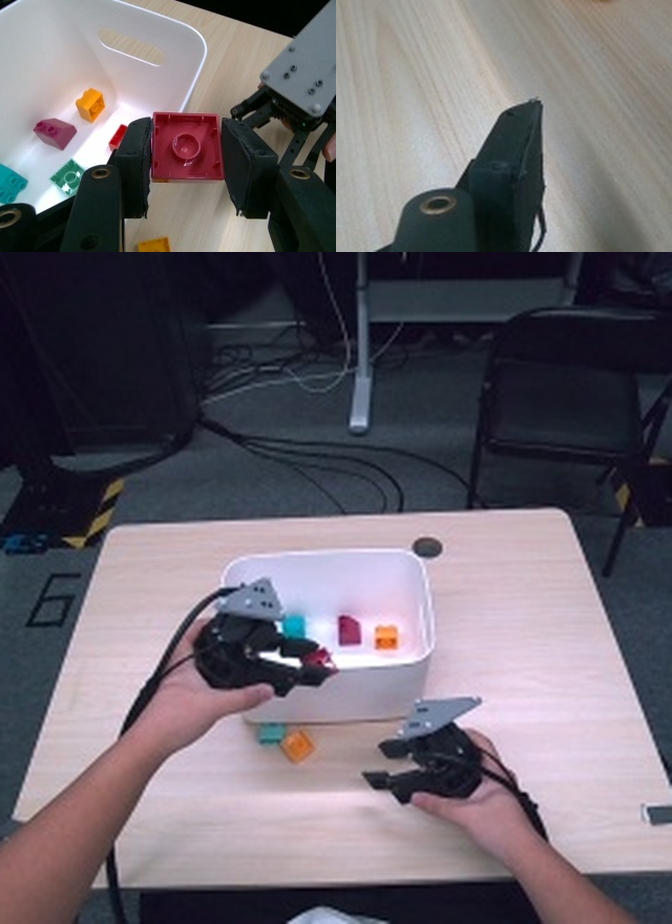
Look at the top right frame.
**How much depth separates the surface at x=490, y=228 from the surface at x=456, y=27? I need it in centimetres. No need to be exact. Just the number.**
12

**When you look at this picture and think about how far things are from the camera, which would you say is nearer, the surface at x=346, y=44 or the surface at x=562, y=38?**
surface at x=562, y=38

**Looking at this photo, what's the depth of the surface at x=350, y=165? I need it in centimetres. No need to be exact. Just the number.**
17

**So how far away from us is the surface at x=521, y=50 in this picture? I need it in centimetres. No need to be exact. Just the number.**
17

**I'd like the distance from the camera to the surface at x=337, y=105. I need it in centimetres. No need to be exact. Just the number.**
19

